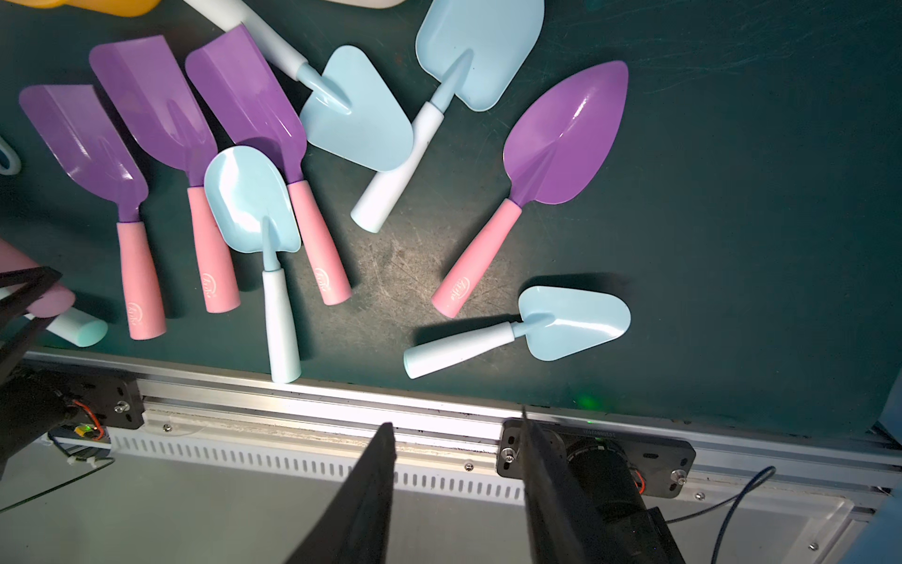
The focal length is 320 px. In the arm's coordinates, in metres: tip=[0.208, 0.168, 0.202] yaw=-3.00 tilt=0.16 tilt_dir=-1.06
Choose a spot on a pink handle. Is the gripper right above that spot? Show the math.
Pink handle: at (468, 271)
Going straight down, the gripper lands at: (465, 264)
Error right in the picture ≈ 0.002 m
Error up in the picture ≈ -0.005 m
Picture right, in the arm's axes = (cos(yaw), sin(yaw)) = (cos(-3.00), sin(-3.00)) = (-0.990, -0.141)
Picture up, in the arm's axes = (-sin(yaw), cos(yaw)) = (0.141, -0.990)
Move = error right × picture right + error up × picture up = 0.002 × (-0.990, -0.141) + (-0.005) × (0.141, -0.990) = (-0.003, 0.005) m
New position = tip + move = (0.208, 0.168) + (-0.003, 0.005) = (0.205, 0.173) m
Distance to move = √((-0.003)² + 0.005²) = 0.006 m
Lined up (within 0.02 m)? 0.006 < 0.02, so yes
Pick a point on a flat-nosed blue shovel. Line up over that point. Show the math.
Flat-nosed blue shovel: at (571, 320)
Going straight down, the gripper lands at: (465, 264)
Error right in the picture ≈ 0.095 m
Error up in the picture ≈ -0.051 m
Picture right, in the arm's axes = (cos(yaw), sin(yaw)) = (cos(-3.00), sin(-3.00)) = (-0.990, -0.141)
Picture up, in the arm's axes = (-sin(yaw), cos(yaw)) = (0.141, -0.990)
Move = error right × picture right + error up × picture up = 0.095 × (-0.990, -0.141) + (-0.051) × (0.141, -0.990) = (-0.101, 0.037) m
New position = tip + move = (0.208, 0.168) + (-0.101, 0.037) = (0.107, 0.205) m
Distance to move = √((-0.101)² + 0.037²) = 0.108 m
Lined up before moving (within 0.02 m)? 0.108 ≥ 0.02, so no
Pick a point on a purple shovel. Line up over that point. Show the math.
Purple shovel: at (559, 144)
Going straight down, the gripper lands at: (465, 264)
Error right in the picture ≈ 0.070 m
Error up in the picture ≈ 0.086 m
Picture right, in the arm's axes = (cos(yaw), sin(yaw)) = (cos(-3.00), sin(-3.00)) = (-0.990, -0.141)
Picture up, in the arm's axes = (-sin(yaw), cos(yaw)) = (0.141, -0.990)
Move = error right × picture right + error up × picture up = 0.070 × (-0.990, -0.141) + 0.086 × (0.141, -0.990) = (-0.057, -0.095) m
New position = tip + move = (0.208, 0.168) + (-0.057, -0.095) = (0.151, 0.073) m
Distance to move = √((-0.057)² + (-0.095)²) = 0.111 m
Lined up before moving (within 0.02 m)? 0.111 ≥ 0.02, so no
